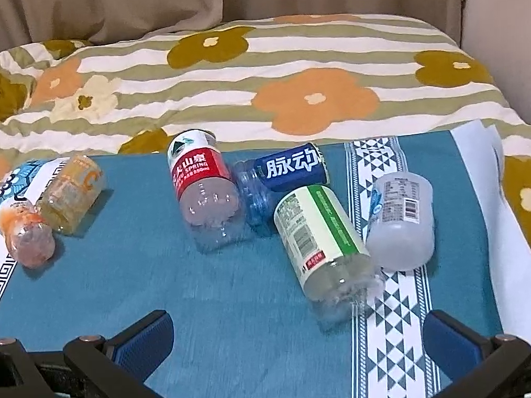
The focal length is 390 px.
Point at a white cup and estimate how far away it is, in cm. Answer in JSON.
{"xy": [402, 219], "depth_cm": 31.3}
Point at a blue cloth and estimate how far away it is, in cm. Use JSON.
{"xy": [237, 319], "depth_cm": 33.0}
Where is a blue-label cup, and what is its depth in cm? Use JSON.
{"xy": [284, 178], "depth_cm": 36.1}
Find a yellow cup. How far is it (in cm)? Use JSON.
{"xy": [72, 196], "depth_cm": 38.8}
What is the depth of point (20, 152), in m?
0.893
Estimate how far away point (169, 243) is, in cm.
39.1
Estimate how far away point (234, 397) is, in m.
0.282
